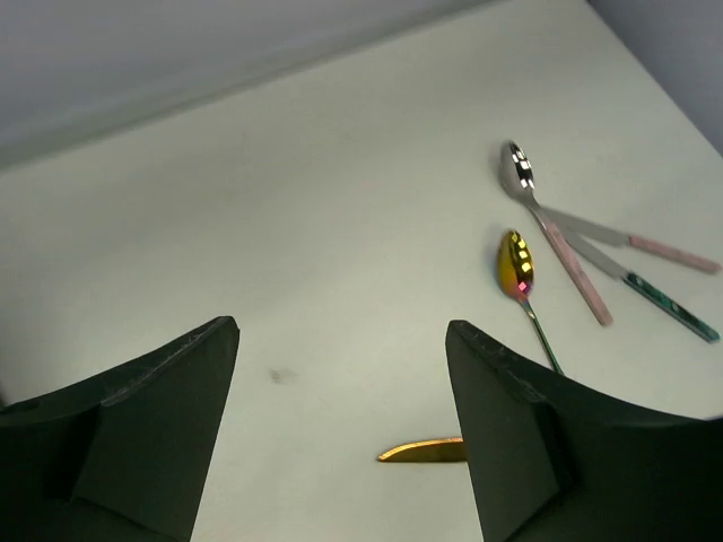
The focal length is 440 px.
Query: In this wrist-cam shot, is the teal-patterned handle near <634, 281> on the left or the right side of the fingers?
a. left
b. right
Result: b
Query: After a 0.3 metres push forward along its pointing axis, is the end effector still shy of the teal-patterned handle near <634, 281>?
a. No
b. Yes
Result: a
Query: Would the hand remain short of the pink handle near <560, 247> following a 0.4 metres forward move along its axis?
a. No
b. Yes
Result: a
Query: Which way, and how far, should the hand shift sideways to be centered on the pink handle near <560, 247>?
a. right 0.21 metres
b. left 0.21 metres
Result: a
